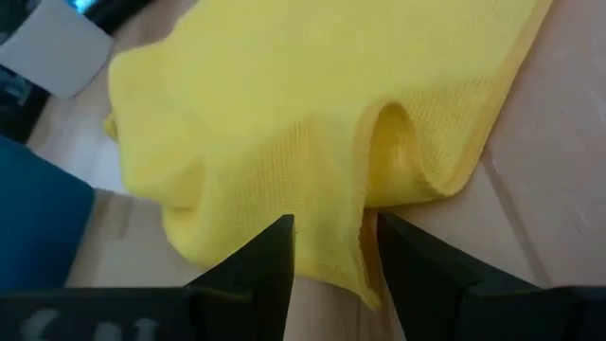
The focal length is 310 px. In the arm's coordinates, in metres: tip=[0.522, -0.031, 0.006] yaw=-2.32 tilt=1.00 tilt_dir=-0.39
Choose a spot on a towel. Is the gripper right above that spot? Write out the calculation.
Towel: pixel (244, 124)
Spot straight below the gripper: (334, 227)
Error right in the image ≈ -0.048 m
Error up in the image ≈ 0.068 m
Image right, in the arm's axes = (cos(yaw), sin(yaw)) = (cos(-2.32), sin(-2.32)) = (-0.681, -0.732)
Image up, in the arm's axes = (-sin(yaw), cos(yaw)) = (0.732, -0.681)
Move = error right × image right + error up × image up = -0.048 × (-0.681, -0.732) + 0.068 × (0.732, -0.681) = (0.082, -0.011) m
Target = tip + move = (0.522, -0.031) + (0.082, -0.011) = (0.604, -0.042) m
Length of the move = √(0.082² + (-0.011)²) = 0.083 m
Lined up (within 0.02 m)? 0.083 ≥ 0.02, so no
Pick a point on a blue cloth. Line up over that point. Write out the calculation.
Blue cloth: pixel (47, 199)
Spot straight below the gripper: (334, 227)
Error right in the image ≈ -0.201 m
Error up in the image ≈ 0.052 m
Image right, in the arm's axes = (cos(yaw), sin(yaw)) = (cos(-2.32), sin(-2.32)) = (-0.681, -0.732)
Image up, in the arm's axes = (-sin(yaw), cos(yaw)) = (0.732, -0.681)
Move = error right × image right + error up × image up = -0.201 × (-0.681, -0.732) + 0.052 × (0.732, -0.681) = (0.175, 0.112) m
Target = tip + move = (0.522, -0.031) + (0.175, 0.112) = (0.697, 0.081) m
Length of the move = √(0.175² + 0.112²) = 0.208 m
Lined up before the move (within 0.02 m)? 0.208 ≥ 0.02, so no
